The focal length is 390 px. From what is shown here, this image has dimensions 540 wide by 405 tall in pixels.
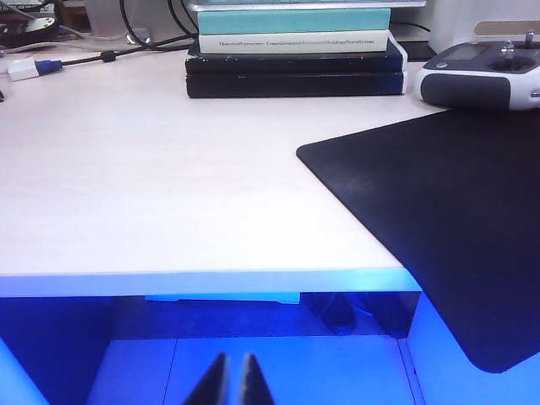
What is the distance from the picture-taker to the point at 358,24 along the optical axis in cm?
51.9

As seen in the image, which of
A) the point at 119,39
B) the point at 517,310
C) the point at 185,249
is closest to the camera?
the point at 517,310

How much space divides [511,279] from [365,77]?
1.101ft

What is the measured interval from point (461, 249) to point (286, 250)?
0.13 m

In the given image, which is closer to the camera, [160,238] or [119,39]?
[160,238]

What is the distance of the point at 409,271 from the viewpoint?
27.7 cm

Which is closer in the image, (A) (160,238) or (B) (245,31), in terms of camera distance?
(A) (160,238)

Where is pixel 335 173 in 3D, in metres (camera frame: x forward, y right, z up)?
(0.374, 0.063, 0.028)

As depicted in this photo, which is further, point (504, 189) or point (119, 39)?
point (119, 39)

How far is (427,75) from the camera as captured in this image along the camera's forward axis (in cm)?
47.9

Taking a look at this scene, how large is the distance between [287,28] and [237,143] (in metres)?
0.20

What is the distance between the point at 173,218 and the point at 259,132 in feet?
0.55

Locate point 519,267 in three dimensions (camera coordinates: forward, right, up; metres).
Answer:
(0.272, 0.174, -0.045)

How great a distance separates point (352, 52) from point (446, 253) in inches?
13.32

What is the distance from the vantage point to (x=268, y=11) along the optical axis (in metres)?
0.51

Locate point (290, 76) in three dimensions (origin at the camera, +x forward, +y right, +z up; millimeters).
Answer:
(520, 28, 167)

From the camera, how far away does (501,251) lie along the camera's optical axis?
28.5 cm

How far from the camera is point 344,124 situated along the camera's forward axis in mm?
460

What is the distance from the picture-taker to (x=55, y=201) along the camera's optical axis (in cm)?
35.8

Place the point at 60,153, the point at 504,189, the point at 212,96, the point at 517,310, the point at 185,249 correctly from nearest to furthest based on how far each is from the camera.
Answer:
the point at 517,310 → the point at 185,249 → the point at 504,189 → the point at 60,153 → the point at 212,96

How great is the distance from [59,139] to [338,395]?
2.753 feet

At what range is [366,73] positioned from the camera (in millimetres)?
518

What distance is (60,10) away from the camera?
779 millimetres
